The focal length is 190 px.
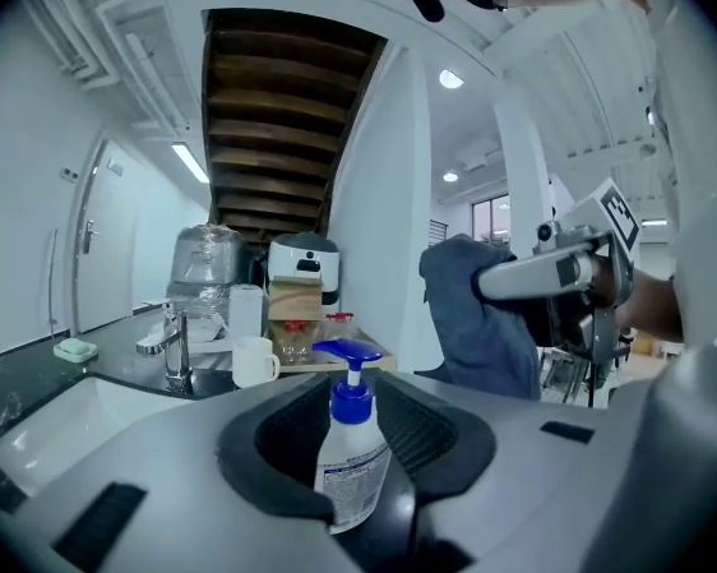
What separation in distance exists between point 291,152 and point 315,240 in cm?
101.4

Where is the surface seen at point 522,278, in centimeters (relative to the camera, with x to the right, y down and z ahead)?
(11.4, -0.4, 11.1)

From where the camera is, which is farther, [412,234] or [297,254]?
[297,254]

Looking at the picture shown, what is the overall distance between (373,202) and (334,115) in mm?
907

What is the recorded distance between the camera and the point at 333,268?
4.627ft

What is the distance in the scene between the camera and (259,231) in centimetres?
203.7

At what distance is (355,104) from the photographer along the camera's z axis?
1.175 meters

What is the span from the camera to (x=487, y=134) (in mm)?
3395

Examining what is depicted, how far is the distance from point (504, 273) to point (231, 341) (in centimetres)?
113.3

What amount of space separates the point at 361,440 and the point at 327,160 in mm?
2072

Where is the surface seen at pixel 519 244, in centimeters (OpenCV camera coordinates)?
(104.8, -26.4, 102.4)

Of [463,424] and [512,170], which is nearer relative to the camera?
[463,424]

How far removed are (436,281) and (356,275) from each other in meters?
1.220

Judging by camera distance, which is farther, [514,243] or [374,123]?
[374,123]

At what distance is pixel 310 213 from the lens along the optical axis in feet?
6.987

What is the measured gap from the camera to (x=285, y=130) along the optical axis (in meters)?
1.310

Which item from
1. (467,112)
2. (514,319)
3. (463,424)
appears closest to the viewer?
(463,424)

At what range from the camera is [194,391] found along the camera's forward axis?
291mm

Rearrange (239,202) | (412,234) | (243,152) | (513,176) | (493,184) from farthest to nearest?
(493,184)
(239,202)
(243,152)
(513,176)
(412,234)

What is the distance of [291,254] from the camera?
1.246 meters

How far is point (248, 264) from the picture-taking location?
5.255ft

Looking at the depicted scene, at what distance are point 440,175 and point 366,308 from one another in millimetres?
6402

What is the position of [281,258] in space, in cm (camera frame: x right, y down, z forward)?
(-52.9, -19.1, 125.4)
